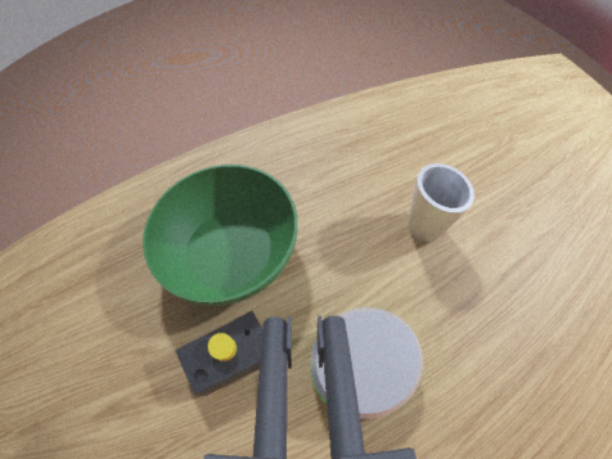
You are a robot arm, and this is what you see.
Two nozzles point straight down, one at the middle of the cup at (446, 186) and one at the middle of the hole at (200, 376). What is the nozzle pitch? about 9.8in
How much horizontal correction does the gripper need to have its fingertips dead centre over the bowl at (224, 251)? about 5.1in
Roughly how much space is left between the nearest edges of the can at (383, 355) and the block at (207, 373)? about 1.0in
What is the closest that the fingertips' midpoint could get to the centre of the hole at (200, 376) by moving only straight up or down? about 3.1in
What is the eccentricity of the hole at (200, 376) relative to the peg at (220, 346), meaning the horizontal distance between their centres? about 1.1in
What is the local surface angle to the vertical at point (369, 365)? about 90 deg
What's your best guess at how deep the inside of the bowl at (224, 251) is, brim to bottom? about 1.7in
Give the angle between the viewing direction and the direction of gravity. about 31 deg
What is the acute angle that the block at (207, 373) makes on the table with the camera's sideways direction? about 31 deg
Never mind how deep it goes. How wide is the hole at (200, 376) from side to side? about 0.4in
